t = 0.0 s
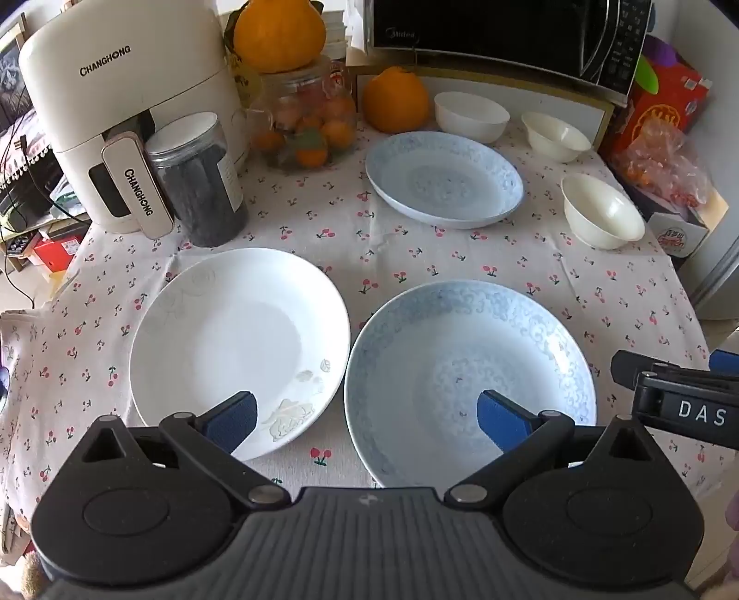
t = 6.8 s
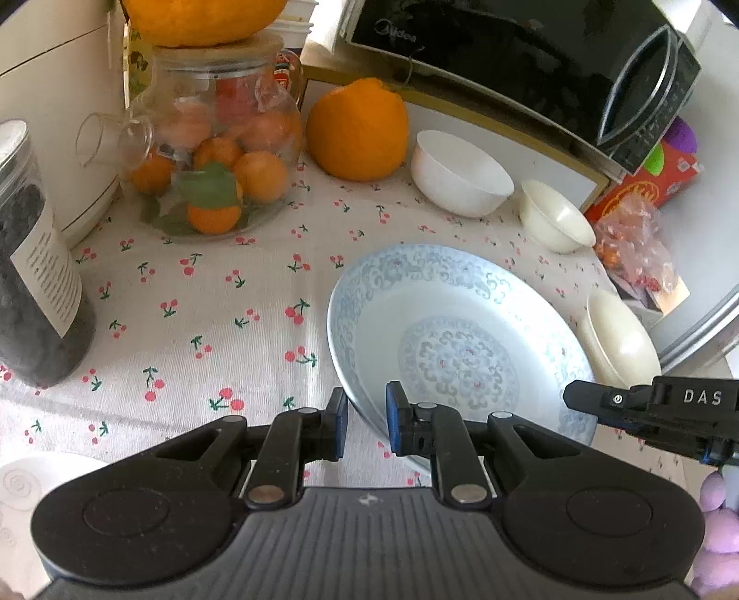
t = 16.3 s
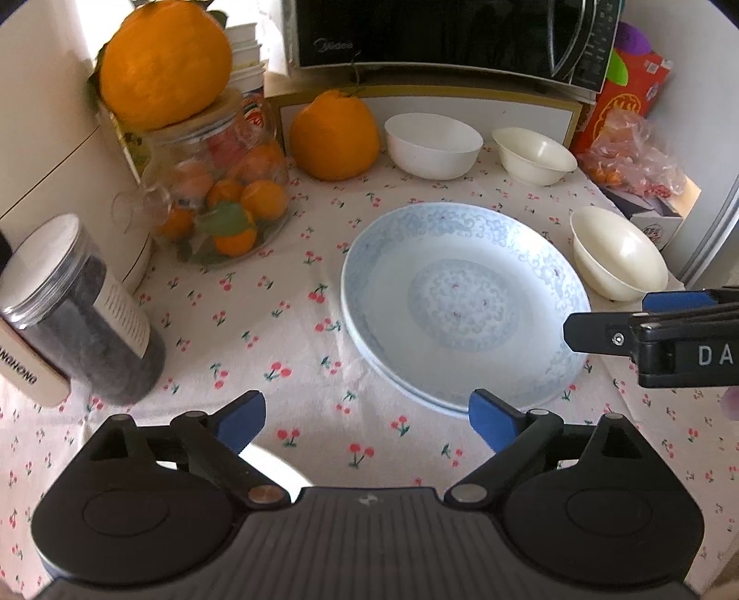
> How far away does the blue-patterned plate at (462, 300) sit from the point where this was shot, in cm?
23.0cm.
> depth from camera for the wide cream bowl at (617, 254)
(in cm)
27.6cm.
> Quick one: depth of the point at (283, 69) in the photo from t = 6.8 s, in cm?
22.6cm.
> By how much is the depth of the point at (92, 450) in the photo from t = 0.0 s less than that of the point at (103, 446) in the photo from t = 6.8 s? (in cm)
5.5cm.
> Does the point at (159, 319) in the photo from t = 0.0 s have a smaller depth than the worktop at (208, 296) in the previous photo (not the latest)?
No.
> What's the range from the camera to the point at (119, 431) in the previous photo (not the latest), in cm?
12.4cm.
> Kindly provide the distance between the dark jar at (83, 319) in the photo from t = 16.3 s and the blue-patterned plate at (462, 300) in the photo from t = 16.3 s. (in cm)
23.5cm.
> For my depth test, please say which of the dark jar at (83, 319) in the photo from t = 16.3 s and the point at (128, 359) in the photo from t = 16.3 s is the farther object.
The point at (128, 359) in the photo from t = 16.3 s.
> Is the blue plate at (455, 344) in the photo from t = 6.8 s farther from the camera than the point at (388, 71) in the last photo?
No.
